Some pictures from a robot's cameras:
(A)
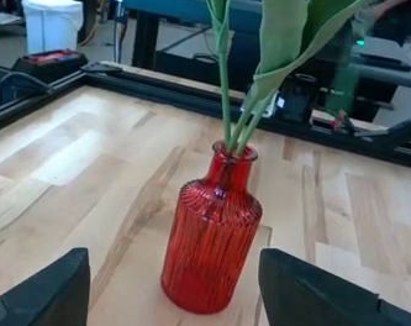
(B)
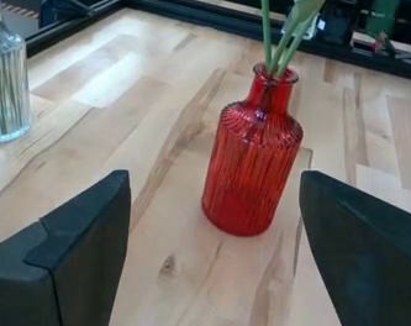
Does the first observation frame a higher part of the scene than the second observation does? yes
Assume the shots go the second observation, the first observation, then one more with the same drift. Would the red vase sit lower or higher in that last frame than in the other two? lower
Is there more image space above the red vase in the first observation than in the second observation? yes
